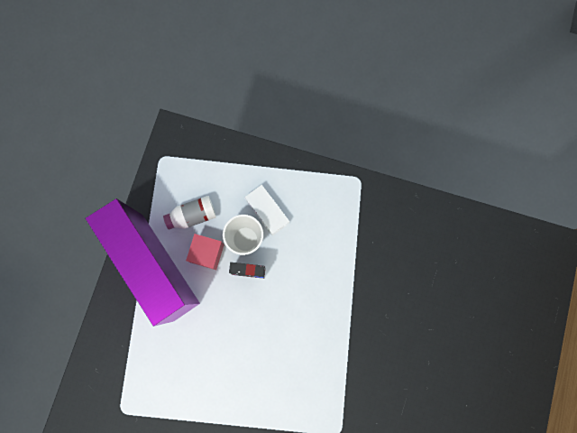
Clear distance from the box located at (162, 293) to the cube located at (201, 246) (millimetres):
27 mm
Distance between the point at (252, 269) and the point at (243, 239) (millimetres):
107 mm
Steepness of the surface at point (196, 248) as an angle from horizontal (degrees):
0 degrees
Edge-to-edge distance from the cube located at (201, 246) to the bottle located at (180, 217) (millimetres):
21 mm
